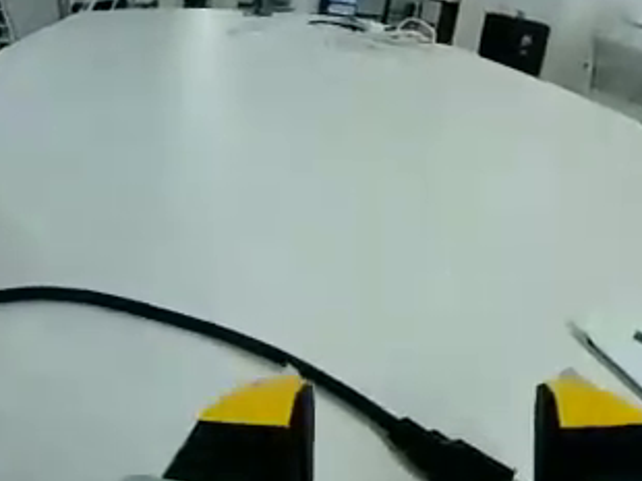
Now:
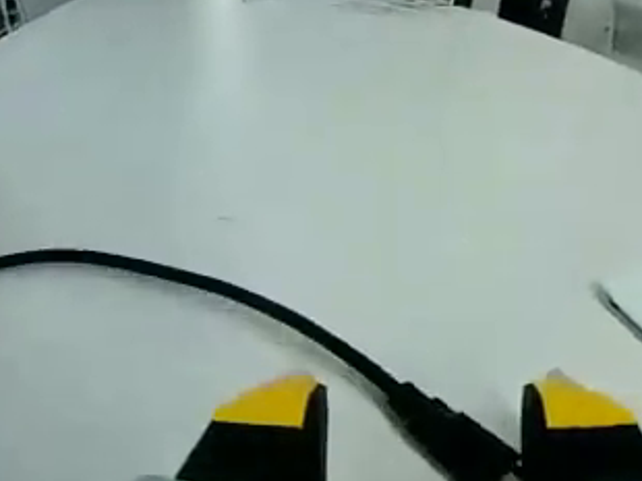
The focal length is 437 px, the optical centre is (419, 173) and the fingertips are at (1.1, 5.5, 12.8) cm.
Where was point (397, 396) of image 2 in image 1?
[396, 430]
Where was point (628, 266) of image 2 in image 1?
[604, 304]
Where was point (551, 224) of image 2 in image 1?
[531, 265]
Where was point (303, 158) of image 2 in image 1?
[292, 198]
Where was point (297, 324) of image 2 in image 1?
[288, 362]
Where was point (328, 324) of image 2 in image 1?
[320, 361]
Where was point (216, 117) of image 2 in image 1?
[206, 152]
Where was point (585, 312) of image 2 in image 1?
[562, 348]
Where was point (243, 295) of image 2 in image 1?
[231, 336]
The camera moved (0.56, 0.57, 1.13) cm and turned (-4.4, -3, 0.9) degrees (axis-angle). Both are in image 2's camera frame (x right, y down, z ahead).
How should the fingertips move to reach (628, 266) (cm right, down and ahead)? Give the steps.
Match in image 1: (604, 304)
Lens distortion: too large to triangulate
Depth ~ 20.5 cm
Right of the camera ~ 10.9 cm
Down from the camera ~ 4.8 cm
Offset = (right, down, depth) - fingertips = (10.9, 4.8, 20.5) - (1.1, 5.5, 12.8) = (9.8, -0.7, 7.7) cm
Would the fingertips close on that exact spot? no
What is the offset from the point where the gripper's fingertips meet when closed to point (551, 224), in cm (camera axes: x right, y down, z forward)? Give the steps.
Match in image 1: (531, 265)
Lens distortion: small
Corrected for the turn = (531, 265) rotated by (4.4, 3, -0.9) degrees = (555, 230)
Shift in y = 230 - 224 = 6 px, too small to triangulate
Depth ~ 23.2 cm
Right of the camera ~ 7.3 cm
Down from the camera ~ 2.8 cm
Offset = (right, down, depth) - fingertips = (7.3, 2.8, 23.2) - (1.1, 5.5, 12.8) = (6.2, -2.7, 10.4) cm
Would the fingertips close on that exact spot? no
